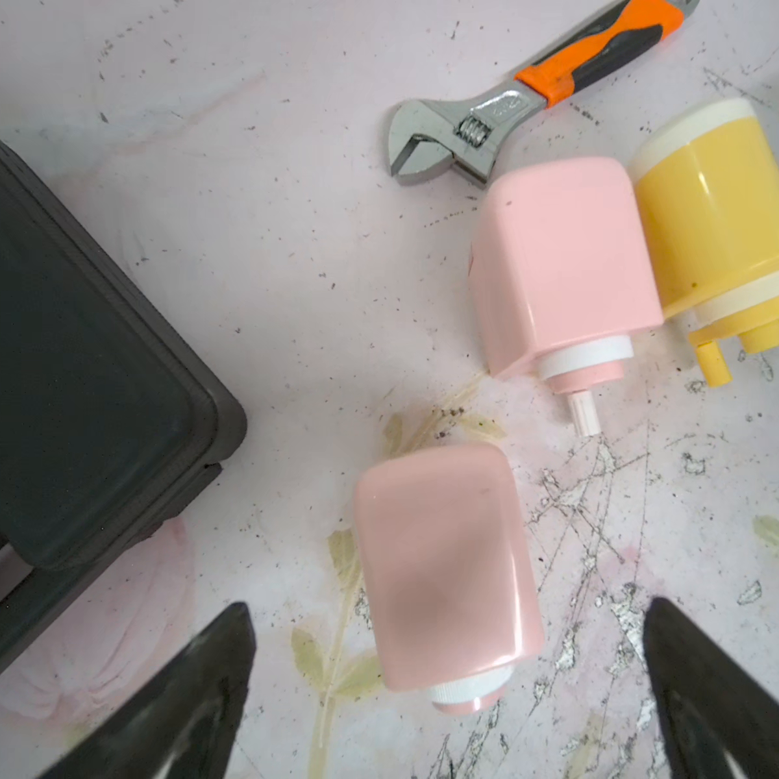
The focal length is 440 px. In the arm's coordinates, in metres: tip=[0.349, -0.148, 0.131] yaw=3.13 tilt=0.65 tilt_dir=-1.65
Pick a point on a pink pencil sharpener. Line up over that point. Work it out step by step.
Pink pencil sharpener: pixel (445, 574)
Where the gripper would land: (443, 579)
Gap right in the image: about 0.001 m
Gap up in the image: about 0.002 m
Image right, in the arm's axes = (cos(yaw), sin(yaw)) = (cos(3.13), sin(3.13)) = (-1.000, 0.012)
Image up, in the arm's axes = (-sin(yaw), cos(yaw)) = (-0.012, -1.000)
Move = gap right * image right + gap up * image up = 0.001 * (-1.000, 0.012) + 0.002 * (-0.012, -1.000) = (-0.001, -0.002) m
Goal = tip + move = (0.349, -0.148) + (-0.001, -0.002) = (0.348, -0.150) m
Distance to move = sqrt((-0.001)^2 + (-0.002)^2) = 0.002 m
Lined up already (within 0.02 m)? 0.002 < 0.02, so yes
